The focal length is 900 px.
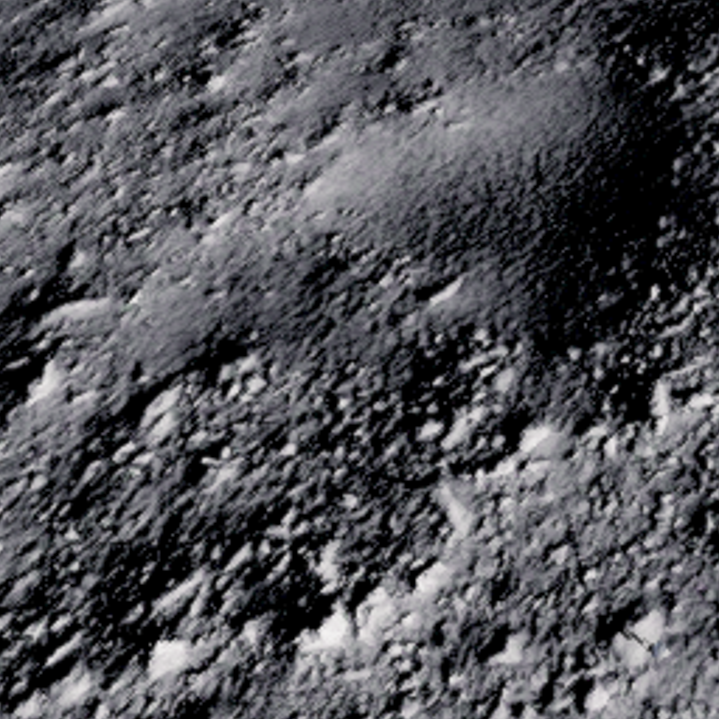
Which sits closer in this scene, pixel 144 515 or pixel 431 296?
pixel 144 515

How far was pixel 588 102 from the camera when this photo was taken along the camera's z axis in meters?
2.51

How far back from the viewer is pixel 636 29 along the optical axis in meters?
2.70

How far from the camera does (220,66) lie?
316 cm

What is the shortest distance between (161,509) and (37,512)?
0.94 ft

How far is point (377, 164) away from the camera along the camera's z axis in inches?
100

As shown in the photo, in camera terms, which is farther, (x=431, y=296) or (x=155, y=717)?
(x=431, y=296)

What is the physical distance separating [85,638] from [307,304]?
0.93m

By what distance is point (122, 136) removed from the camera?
2974mm

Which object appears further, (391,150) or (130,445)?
(391,150)

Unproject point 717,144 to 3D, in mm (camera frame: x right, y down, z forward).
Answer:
(877, -510, 2247)

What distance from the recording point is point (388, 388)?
1935 millimetres

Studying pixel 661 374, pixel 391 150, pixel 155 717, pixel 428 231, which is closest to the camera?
pixel 155 717

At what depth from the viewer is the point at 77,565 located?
70.3 inches

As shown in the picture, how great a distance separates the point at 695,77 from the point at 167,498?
176cm

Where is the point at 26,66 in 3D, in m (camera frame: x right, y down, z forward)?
(-1.20, -1.04, 3.50)

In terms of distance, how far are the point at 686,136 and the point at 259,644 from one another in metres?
1.63

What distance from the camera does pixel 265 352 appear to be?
2110 mm

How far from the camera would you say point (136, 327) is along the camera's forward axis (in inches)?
89.9

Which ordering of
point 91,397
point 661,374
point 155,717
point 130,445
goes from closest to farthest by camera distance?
point 155,717 → point 661,374 → point 130,445 → point 91,397

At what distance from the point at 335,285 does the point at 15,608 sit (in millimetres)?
1025

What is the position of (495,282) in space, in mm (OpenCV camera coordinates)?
(316, -166, 2092)

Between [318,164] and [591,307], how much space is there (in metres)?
0.99
